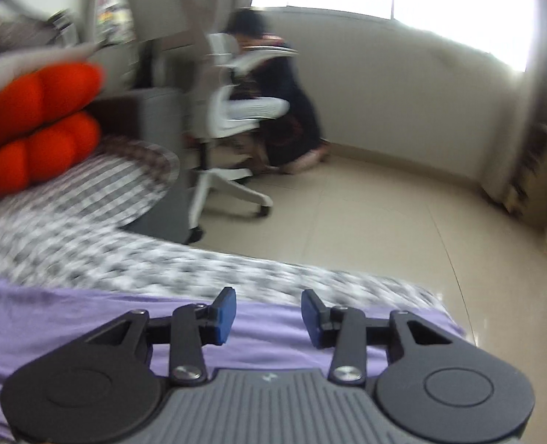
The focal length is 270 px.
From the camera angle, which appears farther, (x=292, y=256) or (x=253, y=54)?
(x=292, y=256)

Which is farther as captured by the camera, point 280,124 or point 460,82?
point 460,82

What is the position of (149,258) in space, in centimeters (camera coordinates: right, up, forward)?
(-12.2, -3.6, 25.0)

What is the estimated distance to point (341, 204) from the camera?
127.7 cm

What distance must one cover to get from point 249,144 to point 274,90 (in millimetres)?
387

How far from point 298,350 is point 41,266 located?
0.861 feet

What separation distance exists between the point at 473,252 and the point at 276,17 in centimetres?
192.7

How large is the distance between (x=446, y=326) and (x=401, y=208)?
1.228m

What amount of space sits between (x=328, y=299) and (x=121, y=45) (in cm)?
128.9

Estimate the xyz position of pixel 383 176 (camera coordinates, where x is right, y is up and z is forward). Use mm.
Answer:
(717, 298, 1672)

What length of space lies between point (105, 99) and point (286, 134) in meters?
0.878

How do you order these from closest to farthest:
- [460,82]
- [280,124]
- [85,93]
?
1. [85,93]
2. [280,124]
3. [460,82]

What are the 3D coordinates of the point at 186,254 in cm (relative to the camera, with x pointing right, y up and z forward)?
(-8.8, -3.2, 26.6)

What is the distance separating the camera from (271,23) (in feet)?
5.255

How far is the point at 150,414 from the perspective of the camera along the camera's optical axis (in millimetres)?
40

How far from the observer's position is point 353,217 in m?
1.185

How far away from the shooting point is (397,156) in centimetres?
182.2

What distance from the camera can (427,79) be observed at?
4.905ft

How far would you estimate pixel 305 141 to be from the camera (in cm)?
132.3

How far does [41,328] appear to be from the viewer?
0.143 metres

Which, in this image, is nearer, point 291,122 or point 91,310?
point 91,310

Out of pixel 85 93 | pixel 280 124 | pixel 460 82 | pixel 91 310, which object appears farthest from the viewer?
pixel 460 82

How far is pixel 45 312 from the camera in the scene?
15.7 cm
